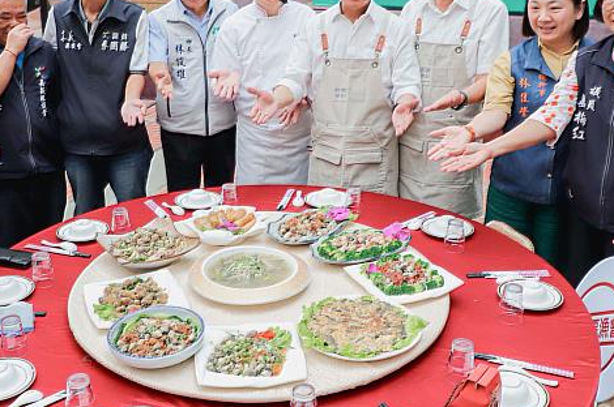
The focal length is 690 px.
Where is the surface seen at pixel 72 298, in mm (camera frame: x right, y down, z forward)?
(-805, 323, 2375)

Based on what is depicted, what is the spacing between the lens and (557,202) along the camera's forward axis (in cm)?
315

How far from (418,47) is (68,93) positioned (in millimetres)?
1847

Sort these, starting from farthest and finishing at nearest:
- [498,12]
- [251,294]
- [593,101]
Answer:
[498,12], [593,101], [251,294]

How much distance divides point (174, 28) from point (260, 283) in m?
1.98

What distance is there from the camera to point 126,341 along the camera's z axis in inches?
80.8

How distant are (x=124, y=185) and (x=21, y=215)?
0.56 m

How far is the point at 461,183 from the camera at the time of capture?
3575 millimetres

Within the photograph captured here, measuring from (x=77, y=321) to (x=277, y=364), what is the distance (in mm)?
701

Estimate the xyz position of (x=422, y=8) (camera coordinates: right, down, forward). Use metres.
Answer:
(0.60, -1.02, 3.59)

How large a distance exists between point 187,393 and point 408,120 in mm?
1906

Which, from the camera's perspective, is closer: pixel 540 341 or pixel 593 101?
pixel 540 341

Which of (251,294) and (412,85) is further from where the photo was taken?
(412,85)

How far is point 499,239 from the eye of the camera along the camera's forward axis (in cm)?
287

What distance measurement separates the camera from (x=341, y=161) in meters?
3.54

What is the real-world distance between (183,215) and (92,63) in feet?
3.52

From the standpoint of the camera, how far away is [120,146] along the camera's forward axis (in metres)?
3.66

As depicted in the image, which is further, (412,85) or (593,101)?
(412,85)

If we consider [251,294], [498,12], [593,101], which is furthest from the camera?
[498,12]

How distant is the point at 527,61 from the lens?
124 inches

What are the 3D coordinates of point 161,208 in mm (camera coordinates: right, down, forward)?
(-675, 19, 3191)

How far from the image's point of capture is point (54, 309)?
235 cm

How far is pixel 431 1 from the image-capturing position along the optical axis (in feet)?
11.7
